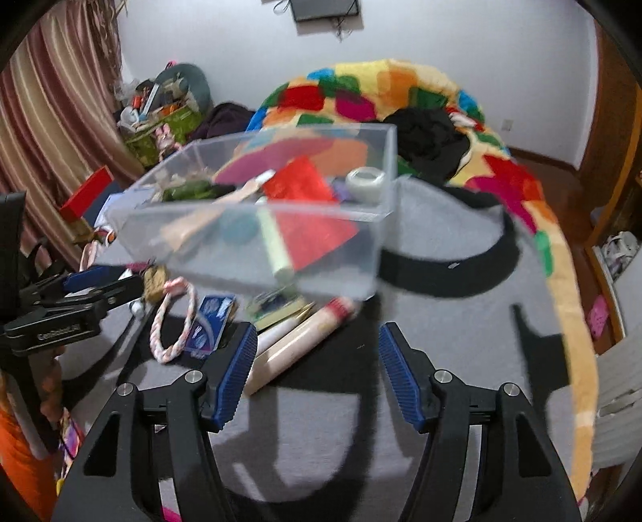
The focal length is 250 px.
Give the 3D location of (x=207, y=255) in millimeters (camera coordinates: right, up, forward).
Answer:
(-83, 9, 177)

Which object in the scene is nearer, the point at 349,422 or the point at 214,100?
the point at 349,422

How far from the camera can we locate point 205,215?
5.58 inches

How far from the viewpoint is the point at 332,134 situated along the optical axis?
0.229m

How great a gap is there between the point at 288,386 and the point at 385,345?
62 millimetres

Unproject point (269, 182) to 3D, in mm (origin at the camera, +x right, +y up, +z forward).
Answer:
(-48, 87, 245)

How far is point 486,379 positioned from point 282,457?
0.404 feet

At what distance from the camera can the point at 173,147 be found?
0.951 meters

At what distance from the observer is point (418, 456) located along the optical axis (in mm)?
91

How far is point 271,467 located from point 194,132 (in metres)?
1.156

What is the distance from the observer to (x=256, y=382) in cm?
12.2

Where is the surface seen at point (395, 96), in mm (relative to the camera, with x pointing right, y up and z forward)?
(262, 556, 646)

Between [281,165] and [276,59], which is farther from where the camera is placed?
[276,59]

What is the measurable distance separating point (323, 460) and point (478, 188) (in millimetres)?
511

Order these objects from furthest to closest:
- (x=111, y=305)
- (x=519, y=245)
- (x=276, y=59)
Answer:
1. (x=276, y=59)
2. (x=519, y=245)
3. (x=111, y=305)

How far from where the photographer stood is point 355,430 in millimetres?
107

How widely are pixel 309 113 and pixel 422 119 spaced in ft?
1.094

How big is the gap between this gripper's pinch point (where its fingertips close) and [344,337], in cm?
2.4

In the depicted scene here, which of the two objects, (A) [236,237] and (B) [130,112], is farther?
(B) [130,112]

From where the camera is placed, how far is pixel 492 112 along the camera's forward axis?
1.171 m

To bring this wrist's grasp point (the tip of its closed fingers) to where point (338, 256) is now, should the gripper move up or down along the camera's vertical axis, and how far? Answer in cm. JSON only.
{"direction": "up", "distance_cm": 4.2}

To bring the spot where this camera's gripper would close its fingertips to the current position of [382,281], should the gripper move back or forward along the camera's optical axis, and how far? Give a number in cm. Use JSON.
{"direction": "forward", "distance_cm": 4.4}

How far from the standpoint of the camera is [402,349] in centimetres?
8.8

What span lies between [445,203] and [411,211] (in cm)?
3.9

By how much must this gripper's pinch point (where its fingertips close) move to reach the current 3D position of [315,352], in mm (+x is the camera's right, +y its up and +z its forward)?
(-1, -15, 12)

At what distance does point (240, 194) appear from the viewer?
256 mm

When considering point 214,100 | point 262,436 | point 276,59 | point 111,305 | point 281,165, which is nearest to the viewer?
point 262,436
